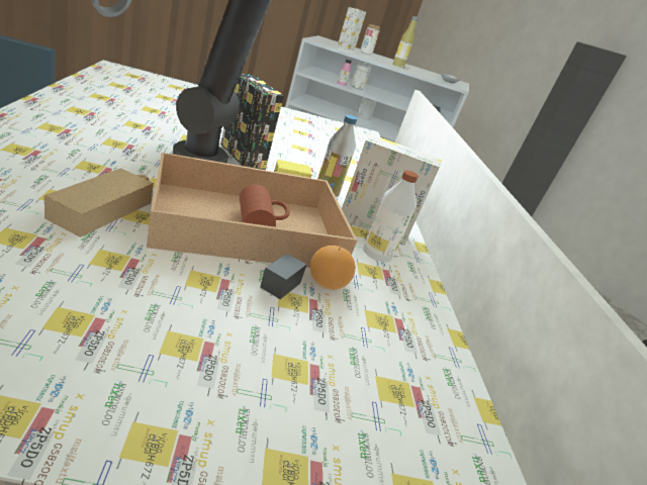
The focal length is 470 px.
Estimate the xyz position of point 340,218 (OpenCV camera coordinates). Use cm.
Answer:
(3.4, -4.9, 98.4)

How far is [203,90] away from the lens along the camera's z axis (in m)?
1.035

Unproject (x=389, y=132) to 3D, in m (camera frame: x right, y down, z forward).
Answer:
(0.348, -0.582, 2.543)

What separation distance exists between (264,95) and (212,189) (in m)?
0.267

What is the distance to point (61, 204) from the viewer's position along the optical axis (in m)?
0.765

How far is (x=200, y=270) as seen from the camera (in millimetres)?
803

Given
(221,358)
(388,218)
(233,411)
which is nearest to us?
(233,411)

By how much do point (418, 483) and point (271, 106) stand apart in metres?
0.883

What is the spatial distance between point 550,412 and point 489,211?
17.88 inches

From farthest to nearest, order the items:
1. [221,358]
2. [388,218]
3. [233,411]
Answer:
[388,218] → [221,358] → [233,411]

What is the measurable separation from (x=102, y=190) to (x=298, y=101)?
74.69 inches

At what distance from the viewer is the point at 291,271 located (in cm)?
80.4

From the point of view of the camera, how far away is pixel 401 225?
0.974m

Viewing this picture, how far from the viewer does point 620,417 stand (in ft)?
2.038

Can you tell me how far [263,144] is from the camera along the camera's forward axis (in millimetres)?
1205

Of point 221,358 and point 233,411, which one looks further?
point 221,358

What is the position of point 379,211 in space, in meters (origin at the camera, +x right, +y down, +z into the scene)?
(0.114, -0.063, 0.983)

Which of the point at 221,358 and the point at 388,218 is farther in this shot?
the point at 388,218

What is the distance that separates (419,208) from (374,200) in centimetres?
9.9

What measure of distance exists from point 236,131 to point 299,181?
280mm

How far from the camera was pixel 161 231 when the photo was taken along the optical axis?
801mm

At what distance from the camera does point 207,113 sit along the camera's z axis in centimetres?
104.8
